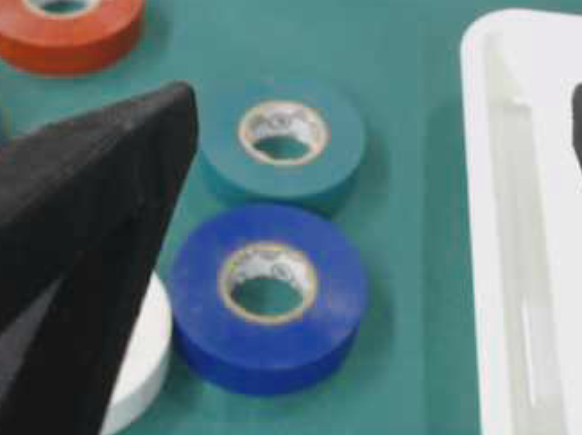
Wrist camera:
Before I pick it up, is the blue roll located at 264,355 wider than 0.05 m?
yes

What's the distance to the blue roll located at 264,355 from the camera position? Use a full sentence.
The z-distance from the camera to the blue roll located at 264,355 is 401 mm.

